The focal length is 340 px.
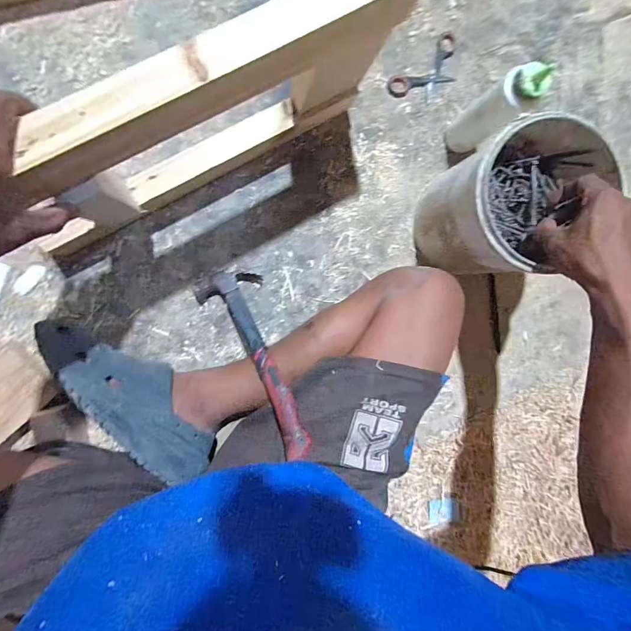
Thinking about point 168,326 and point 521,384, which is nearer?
point 168,326

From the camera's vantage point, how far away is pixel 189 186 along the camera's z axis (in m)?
0.484

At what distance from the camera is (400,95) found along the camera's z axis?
1.798 feet

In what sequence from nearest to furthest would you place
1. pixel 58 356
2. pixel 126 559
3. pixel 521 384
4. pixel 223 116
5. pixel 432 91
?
pixel 126 559, pixel 58 356, pixel 223 116, pixel 432 91, pixel 521 384

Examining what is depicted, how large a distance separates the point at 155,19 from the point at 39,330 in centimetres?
47.2

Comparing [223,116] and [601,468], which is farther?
[223,116]

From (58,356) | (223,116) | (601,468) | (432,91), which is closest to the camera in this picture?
(601,468)

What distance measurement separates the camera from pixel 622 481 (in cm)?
31.5

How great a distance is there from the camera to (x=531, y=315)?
621 mm

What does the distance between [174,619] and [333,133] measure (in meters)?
0.596

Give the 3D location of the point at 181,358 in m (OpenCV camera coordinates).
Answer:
(-0.208, 0.063, 0.521)

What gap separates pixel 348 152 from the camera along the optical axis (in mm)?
541

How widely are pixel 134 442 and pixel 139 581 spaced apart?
0.185 metres

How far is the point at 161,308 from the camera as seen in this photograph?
0.512m

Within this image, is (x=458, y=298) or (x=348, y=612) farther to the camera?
(x=458, y=298)

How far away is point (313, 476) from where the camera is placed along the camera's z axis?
1.273ft

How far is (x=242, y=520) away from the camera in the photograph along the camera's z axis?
0.327 meters

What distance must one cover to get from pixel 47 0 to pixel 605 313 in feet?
2.555

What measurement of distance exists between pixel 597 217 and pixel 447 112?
1.077 feet

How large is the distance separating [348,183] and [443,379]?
330 millimetres

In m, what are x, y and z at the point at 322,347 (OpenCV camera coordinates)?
(0.008, 0.041, 0.471)

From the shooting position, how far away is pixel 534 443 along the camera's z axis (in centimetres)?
65.2

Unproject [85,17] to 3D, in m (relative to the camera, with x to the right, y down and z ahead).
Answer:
(-0.329, -0.427, 0.452)
